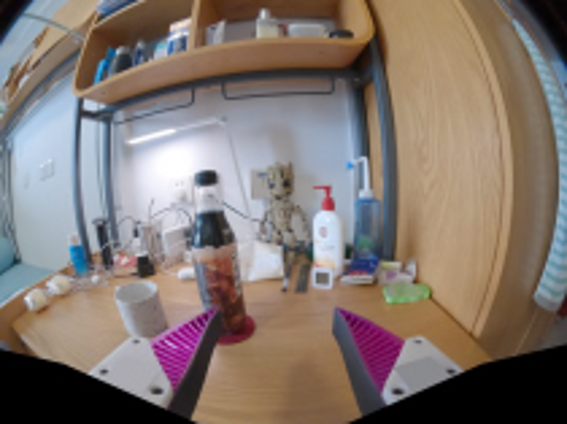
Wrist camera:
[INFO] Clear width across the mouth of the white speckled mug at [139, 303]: 78 millimetres
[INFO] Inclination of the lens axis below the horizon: 11 deg
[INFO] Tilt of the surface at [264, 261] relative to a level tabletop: 67 deg
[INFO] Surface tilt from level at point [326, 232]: 86 deg
